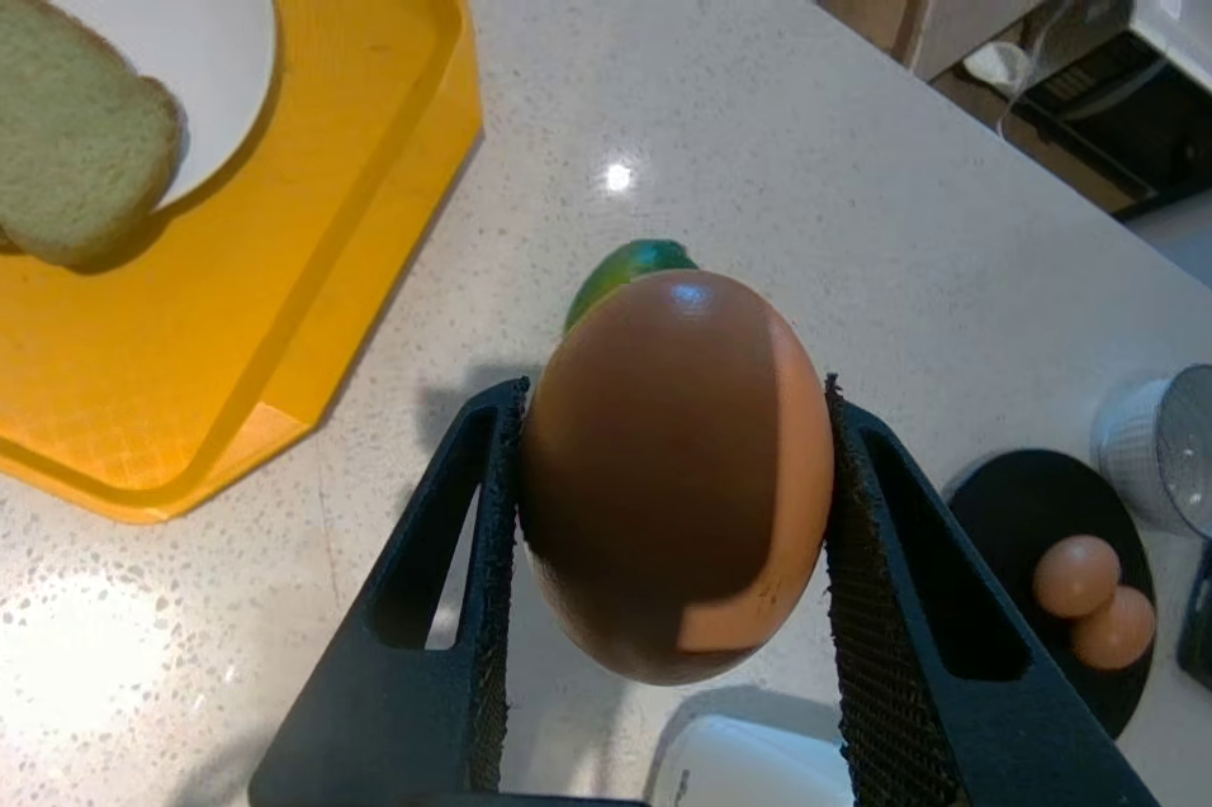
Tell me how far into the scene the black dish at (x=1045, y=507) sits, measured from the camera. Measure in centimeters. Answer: 52.3 cm, roughly.
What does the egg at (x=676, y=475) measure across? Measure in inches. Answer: About 1.5 in.
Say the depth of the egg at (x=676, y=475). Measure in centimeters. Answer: I'd estimate 9.4 cm.
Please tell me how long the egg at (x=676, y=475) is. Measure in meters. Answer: Around 0.056 m long.
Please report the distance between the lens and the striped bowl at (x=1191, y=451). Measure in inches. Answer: Maybe 21.6 in.
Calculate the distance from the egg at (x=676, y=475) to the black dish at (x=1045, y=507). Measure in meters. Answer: It's about 0.513 m.
